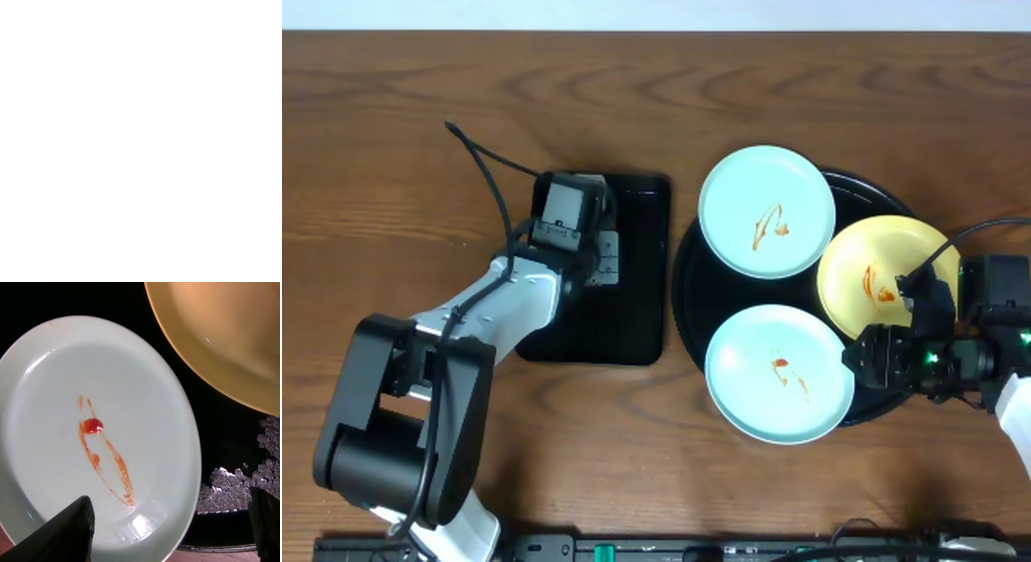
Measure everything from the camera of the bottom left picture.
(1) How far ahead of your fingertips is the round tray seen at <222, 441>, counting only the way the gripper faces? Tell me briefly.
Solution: 0.068 metres in the pointing direction.
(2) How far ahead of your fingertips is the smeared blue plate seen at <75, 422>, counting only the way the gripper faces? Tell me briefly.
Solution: 0.098 metres in the pointing direction.
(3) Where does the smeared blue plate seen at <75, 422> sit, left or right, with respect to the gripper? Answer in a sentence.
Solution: It's left for the smeared blue plate seen at <75, 422>.
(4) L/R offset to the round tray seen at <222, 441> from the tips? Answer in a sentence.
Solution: It's 0.036 metres right.
